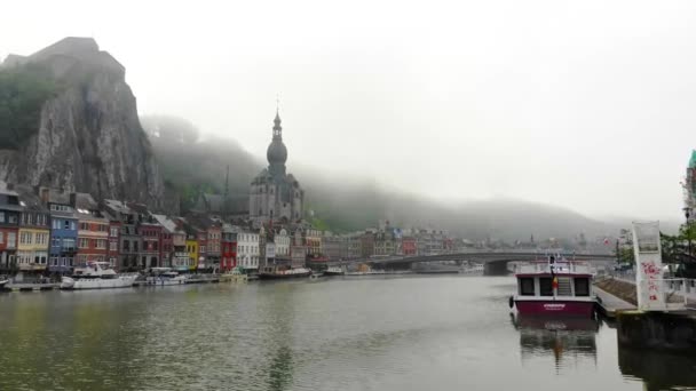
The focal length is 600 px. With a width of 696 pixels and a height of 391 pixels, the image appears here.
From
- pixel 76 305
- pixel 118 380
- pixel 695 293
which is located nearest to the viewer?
pixel 118 380

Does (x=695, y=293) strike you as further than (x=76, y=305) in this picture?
No

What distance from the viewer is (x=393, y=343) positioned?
35.7 metres

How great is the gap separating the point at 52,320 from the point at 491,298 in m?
50.0

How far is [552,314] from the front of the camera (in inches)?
1954

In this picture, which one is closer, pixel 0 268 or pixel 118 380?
pixel 118 380

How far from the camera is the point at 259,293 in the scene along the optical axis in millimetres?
79562

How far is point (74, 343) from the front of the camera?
32969 millimetres

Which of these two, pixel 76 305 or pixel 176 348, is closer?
pixel 176 348

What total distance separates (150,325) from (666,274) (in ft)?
171

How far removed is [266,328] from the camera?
41.2 metres

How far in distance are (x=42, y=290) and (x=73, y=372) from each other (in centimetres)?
5625

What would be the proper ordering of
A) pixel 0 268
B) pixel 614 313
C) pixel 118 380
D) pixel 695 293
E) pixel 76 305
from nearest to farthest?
1. pixel 118 380
2. pixel 695 293
3. pixel 614 313
4. pixel 76 305
5. pixel 0 268

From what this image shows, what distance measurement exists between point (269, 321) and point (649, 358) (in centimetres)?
2616

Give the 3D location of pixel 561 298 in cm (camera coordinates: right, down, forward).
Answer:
(1757, 853, 4931)

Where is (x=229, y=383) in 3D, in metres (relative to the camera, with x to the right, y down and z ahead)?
(-4.86, 7.73, 24.59)

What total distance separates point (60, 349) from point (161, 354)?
18.0ft

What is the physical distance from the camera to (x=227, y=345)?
33.7 m

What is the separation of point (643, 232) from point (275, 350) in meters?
21.6

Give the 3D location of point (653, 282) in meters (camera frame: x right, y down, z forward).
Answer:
(16.21, 4.65, 31.84)

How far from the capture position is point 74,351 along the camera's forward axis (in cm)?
3052

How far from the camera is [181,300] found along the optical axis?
211 feet

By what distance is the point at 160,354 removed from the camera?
3042 centimetres
